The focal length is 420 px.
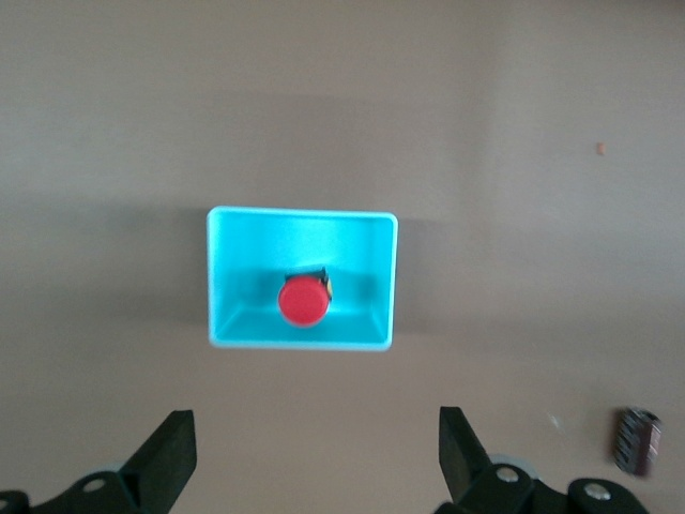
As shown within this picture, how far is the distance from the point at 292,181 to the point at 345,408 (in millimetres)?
227

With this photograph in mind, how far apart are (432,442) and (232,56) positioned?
1.362 feet

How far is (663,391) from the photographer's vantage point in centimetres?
42.6

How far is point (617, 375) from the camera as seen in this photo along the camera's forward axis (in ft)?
1.38

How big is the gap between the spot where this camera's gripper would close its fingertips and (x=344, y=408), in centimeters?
26.3

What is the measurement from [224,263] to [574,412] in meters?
0.38

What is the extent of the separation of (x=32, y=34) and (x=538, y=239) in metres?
0.48

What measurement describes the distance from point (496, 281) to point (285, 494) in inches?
11.95

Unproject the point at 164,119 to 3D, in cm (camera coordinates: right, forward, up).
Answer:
(-16.1, 36.5, 12.6)

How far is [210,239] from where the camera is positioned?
0.31 m

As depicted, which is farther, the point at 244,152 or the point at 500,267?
the point at 500,267

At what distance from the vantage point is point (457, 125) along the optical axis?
377mm

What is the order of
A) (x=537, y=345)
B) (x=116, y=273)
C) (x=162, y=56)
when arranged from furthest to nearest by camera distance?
1. (x=537, y=345)
2. (x=116, y=273)
3. (x=162, y=56)

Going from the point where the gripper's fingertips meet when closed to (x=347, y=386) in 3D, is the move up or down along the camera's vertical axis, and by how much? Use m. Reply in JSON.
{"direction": "down", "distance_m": 0.061}

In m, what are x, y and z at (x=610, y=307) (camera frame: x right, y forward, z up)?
(0.264, 0.410, -0.046)

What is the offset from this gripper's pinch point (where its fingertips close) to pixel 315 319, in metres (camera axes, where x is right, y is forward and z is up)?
(-0.013, 0.150, 0.018)

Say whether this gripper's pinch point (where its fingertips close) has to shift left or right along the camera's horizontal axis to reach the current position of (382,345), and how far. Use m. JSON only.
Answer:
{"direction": "right", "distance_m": 0.040}

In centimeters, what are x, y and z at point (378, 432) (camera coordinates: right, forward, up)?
(3.3, 41.8, -17.2)

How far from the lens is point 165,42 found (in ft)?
1.17

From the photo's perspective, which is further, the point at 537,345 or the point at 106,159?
the point at 537,345

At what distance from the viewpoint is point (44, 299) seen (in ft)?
1.26

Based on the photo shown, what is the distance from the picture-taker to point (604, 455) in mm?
434

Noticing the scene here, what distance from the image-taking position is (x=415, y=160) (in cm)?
38.0

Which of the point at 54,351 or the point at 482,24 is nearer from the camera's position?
the point at 482,24

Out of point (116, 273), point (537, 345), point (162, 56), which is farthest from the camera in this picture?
point (537, 345)

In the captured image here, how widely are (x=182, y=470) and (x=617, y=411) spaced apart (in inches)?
17.79

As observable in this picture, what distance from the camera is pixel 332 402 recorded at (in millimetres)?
411
